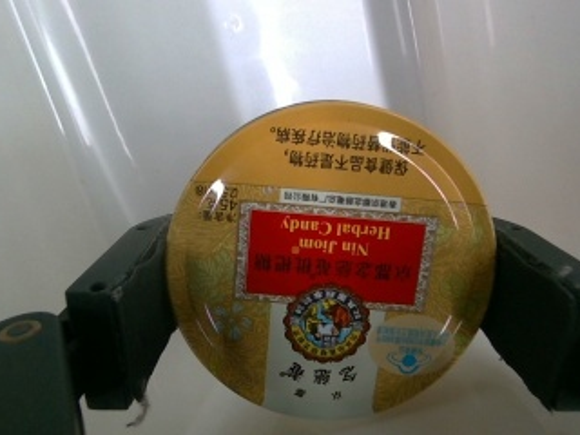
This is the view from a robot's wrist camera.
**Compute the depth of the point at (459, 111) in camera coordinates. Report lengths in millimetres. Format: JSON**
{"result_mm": 182}

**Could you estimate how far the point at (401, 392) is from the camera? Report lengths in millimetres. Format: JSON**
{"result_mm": 86}

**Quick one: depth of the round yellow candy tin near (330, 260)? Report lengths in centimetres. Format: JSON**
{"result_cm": 8.0}

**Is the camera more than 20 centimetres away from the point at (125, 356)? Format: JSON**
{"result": false}

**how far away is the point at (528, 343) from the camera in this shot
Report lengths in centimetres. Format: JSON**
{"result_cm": 7.6}

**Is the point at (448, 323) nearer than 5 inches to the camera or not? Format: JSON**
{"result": true}

